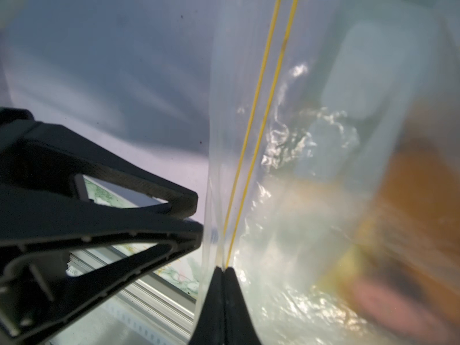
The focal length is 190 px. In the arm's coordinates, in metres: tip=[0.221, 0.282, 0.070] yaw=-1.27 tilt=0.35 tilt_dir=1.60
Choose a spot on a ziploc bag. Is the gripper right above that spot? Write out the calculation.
Ziploc bag: pixel (375, 80)
Where the gripper would land: (245, 210)
Offset right in the image ~ 0.058 m
Offset up in the image ~ 0.086 m
Image right, in the arm's axes = (cos(yaw), sin(yaw)) = (cos(-1.27), sin(-1.27)) = (0.296, -0.955)
Image up, in the arm's axes = (-sin(yaw), cos(yaw)) = (0.955, 0.296)
Move = offset right * image right + offset up * image up = 0.058 * (0.296, -0.955) + 0.086 * (0.955, 0.296) = (0.099, -0.030) m
Target = tip + move = (0.221, 0.282) + (0.099, -0.030) = (0.320, 0.252) m
Distance to move = sqrt(0.099**2 + (-0.030)**2) = 0.103 m
Lined up (within 0.02 m)? 0.103 >= 0.02, so no
